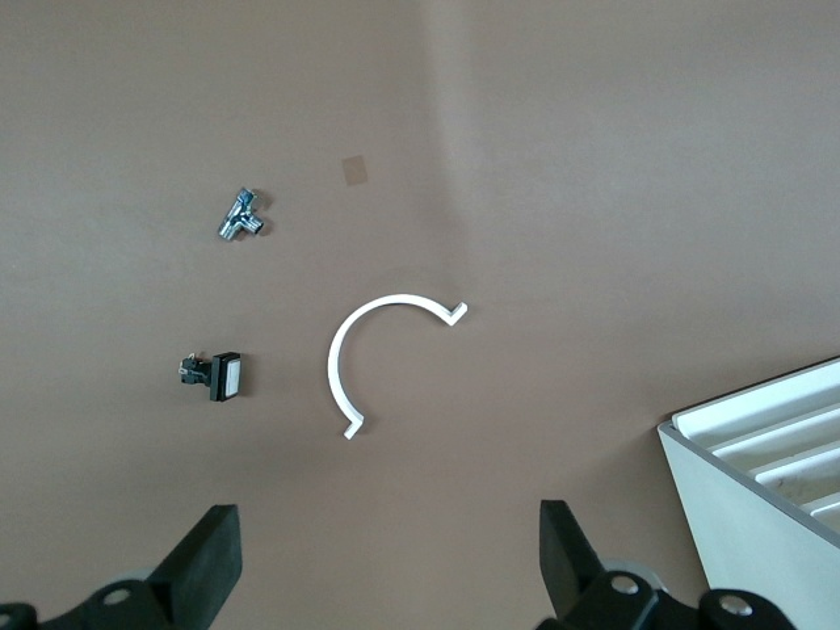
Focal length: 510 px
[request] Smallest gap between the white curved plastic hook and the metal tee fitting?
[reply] 13.9 cm
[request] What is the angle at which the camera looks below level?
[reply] 85 deg
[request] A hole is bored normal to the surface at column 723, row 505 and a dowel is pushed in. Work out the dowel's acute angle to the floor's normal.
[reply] 90 deg
